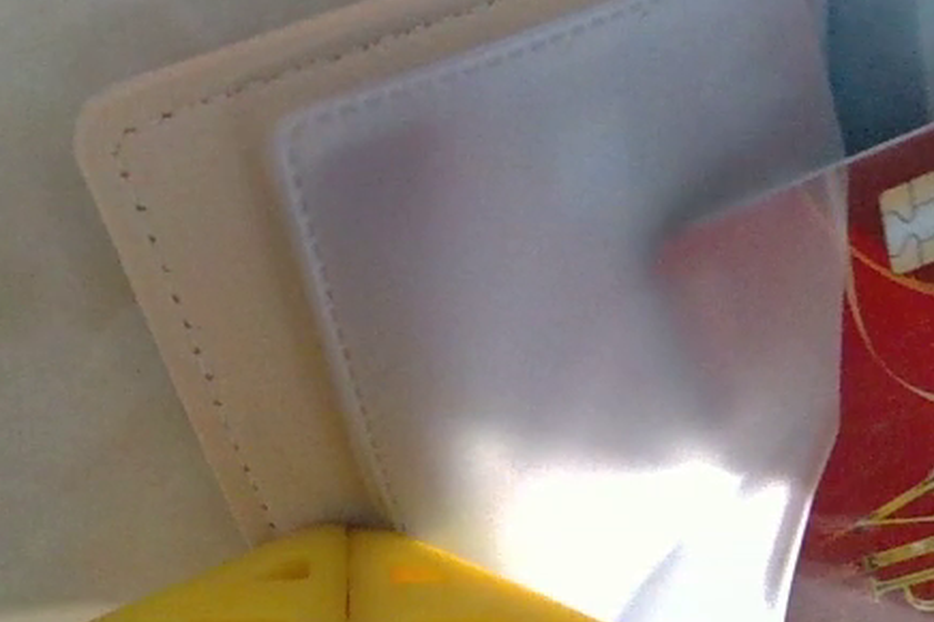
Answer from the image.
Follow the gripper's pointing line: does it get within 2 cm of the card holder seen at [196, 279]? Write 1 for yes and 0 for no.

0

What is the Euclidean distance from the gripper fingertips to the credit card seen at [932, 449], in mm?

68 mm.

